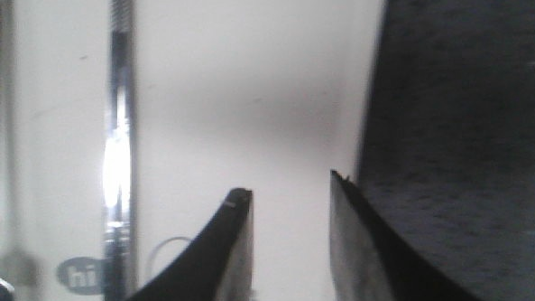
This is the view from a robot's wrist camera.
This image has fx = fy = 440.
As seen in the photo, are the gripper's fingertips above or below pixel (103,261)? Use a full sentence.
In the photo, the gripper's fingertips are above pixel (103,261).

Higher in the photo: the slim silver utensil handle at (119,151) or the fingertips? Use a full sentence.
The slim silver utensil handle at (119,151) is higher in the photo.

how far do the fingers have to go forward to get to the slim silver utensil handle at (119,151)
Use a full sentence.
For the fingertips to be even with the slim silver utensil handle at (119,151), the arm must advance 7.5 centimeters.

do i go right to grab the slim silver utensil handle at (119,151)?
No.

